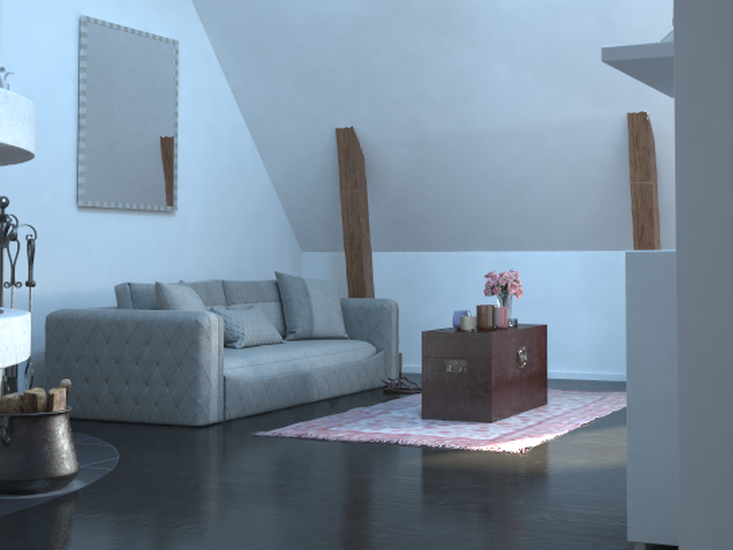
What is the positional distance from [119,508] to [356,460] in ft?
4.19

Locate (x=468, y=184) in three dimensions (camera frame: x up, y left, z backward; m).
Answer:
(0.67, -0.75, -8.76)

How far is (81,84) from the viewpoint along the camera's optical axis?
7515mm

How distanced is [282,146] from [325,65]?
3.04 ft

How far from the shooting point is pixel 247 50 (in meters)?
8.67

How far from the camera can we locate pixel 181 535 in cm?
400

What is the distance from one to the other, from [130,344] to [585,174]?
11.2 ft

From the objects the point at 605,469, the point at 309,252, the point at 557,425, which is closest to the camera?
the point at 605,469

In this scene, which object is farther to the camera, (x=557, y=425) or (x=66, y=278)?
(x=66, y=278)

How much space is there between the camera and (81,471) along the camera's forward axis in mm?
5273

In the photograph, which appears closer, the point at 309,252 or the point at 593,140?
the point at 593,140

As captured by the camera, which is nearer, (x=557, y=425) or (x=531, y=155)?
(x=557, y=425)

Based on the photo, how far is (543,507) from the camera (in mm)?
4331

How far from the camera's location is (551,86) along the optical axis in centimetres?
791

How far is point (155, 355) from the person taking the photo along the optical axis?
662 cm

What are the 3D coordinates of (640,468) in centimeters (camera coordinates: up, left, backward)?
(-59, -83, -362)

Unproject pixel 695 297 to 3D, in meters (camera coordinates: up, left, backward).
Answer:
(-0.03, -0.43, -1.55)

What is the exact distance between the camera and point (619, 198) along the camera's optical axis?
8.33m

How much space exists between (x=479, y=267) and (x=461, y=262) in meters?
0.15

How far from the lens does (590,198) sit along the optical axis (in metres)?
8.43

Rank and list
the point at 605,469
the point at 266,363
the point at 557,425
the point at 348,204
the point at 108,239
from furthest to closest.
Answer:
the point at 348,204, the point at 108,239, the point at 266,363, the point at 557,425, the point at 605,469

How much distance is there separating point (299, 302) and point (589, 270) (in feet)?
7.13

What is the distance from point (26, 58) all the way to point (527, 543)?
4685 mm
